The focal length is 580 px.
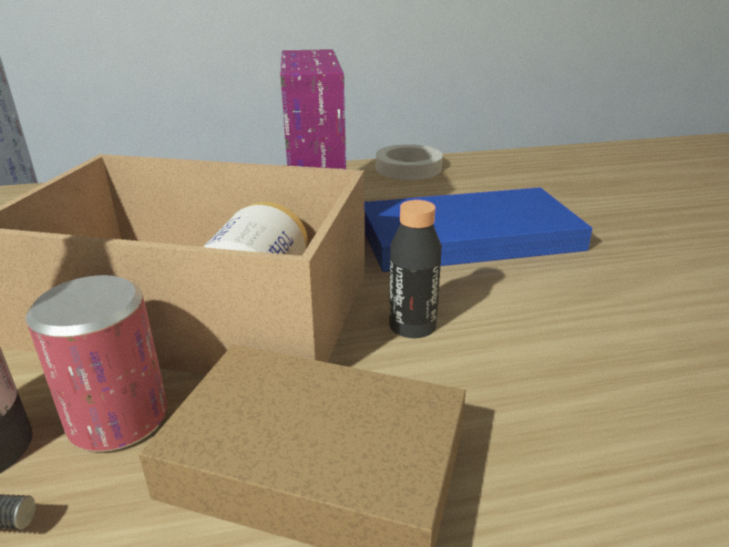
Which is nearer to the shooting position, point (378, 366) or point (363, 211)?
point (378, 366)

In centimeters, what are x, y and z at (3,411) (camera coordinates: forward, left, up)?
(39.7, 24.8, -9.5)

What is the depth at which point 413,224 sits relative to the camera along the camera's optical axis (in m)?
0.493

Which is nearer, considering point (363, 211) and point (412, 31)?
point (363, 211)

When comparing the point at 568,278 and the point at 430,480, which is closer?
the point at 430,480

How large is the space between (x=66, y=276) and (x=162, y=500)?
20.7 centimetres

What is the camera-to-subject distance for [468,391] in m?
0.476

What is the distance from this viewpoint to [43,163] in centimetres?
112.4

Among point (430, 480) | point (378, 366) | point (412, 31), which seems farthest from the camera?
point (412, 31)

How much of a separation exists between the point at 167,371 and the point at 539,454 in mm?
312

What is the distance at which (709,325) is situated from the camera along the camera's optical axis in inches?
21.88

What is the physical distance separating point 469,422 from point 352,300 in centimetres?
19.6

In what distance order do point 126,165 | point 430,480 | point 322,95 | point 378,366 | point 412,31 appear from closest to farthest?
point 430,480 < point 378,366 < point 322,95 < point 126,165 < point 412,31

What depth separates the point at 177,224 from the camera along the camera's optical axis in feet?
2.165

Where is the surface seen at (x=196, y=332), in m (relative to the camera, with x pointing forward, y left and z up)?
(0.476, 0.138, -0.048)

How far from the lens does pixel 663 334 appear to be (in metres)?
0.545

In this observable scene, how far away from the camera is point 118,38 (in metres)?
1.048

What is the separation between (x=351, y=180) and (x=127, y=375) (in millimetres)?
278

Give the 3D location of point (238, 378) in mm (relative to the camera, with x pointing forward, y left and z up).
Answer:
(426, 93, -77)

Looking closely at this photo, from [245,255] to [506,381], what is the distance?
0.239 metres

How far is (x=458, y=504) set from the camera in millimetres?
380

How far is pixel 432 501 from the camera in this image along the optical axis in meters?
0.331

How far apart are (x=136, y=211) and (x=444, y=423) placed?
45.2cm
